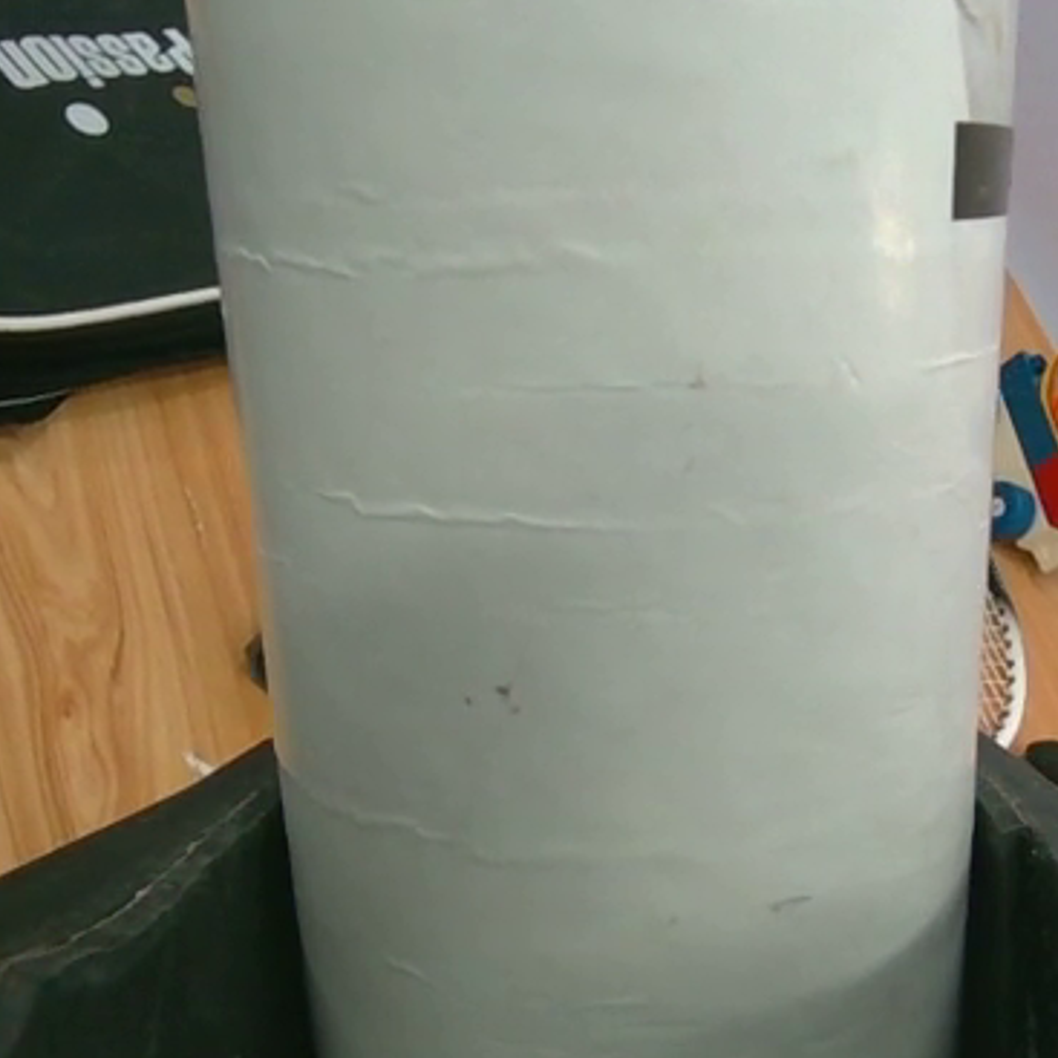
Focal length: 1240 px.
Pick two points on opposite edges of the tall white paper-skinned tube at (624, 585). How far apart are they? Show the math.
Real span ~ 5.1 cm
Endpoints: (266, 585), (981, 585)
Apparent span = 981 - 266 = 715 px
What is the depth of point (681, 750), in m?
0.080
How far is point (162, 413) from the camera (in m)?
0.330
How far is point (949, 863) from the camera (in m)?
0.097
